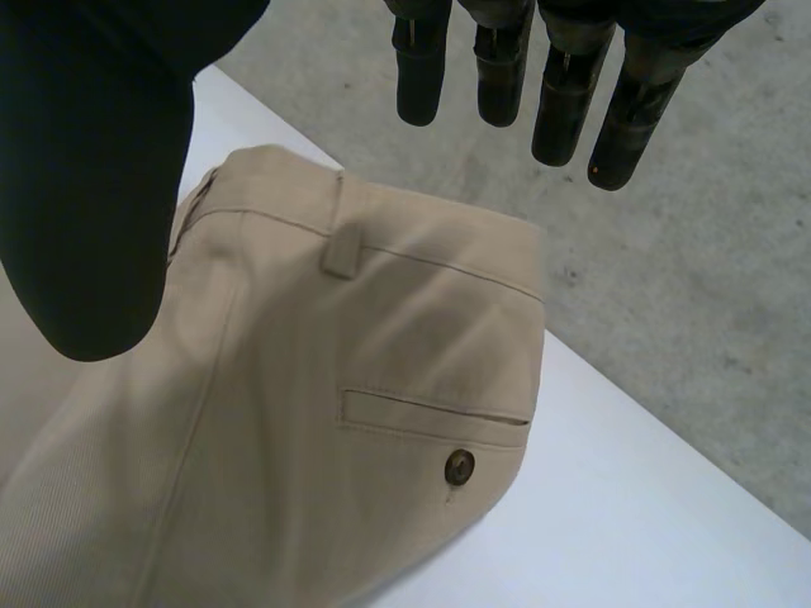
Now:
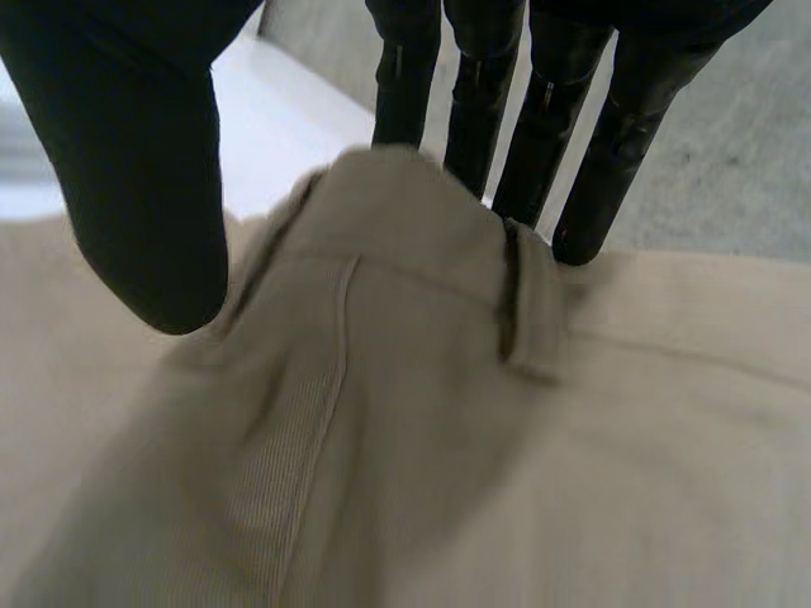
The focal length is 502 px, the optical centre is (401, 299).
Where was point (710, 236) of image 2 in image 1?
[553, 236]
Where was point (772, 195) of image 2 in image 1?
[595, 207]
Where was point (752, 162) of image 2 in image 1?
[581, 181]
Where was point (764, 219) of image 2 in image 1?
[590, 225]
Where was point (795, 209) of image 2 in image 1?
[609, 218]
